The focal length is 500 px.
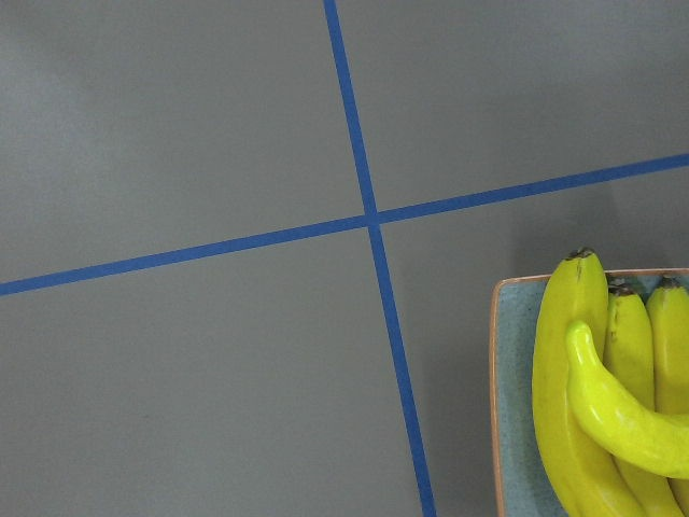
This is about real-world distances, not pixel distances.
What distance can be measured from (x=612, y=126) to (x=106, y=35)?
43.9 centimetres

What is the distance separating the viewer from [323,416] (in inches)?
15.78

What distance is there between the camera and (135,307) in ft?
1.364

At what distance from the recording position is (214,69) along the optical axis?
430 mm

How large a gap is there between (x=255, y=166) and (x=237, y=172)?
0.054ft

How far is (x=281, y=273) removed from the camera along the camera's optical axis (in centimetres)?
41.2

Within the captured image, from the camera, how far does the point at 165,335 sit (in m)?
0.413

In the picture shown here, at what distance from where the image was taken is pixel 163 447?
0.405 metres

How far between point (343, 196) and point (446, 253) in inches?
3.79

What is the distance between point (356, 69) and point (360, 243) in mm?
149

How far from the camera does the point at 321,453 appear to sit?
1.307ft

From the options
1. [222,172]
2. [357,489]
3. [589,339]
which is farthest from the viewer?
[222,172]

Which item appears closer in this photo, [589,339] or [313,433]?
[589,339]

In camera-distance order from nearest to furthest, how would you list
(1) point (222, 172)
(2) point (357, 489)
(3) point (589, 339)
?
(3) point (589, 339)
(2) point (357, 489)
(1) point (222, 172)

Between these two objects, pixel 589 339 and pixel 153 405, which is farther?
pixel 153 405

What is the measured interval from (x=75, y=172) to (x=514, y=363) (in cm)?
38.6

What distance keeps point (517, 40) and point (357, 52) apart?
5.28 inches

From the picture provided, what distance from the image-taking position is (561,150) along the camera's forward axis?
1.345 feet

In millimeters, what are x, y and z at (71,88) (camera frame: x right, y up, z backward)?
(-238, 150, -435)

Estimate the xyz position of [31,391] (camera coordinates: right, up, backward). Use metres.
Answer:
(-0.260, -0.109, -0.414)

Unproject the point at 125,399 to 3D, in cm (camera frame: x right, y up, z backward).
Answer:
(-18.0, -11.4, -41.0)

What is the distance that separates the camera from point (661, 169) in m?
0.405
